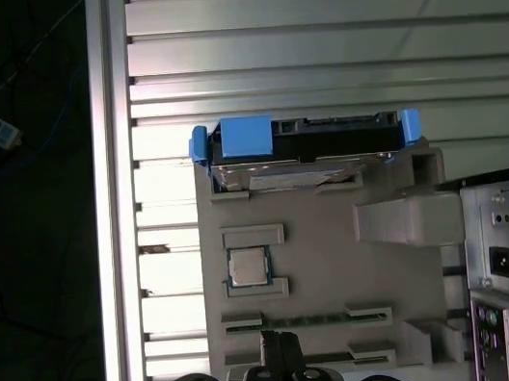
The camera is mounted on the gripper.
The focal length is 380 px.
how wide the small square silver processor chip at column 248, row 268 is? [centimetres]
3.4 cm wide.
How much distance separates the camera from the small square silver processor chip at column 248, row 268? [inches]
Around 13.2 in.
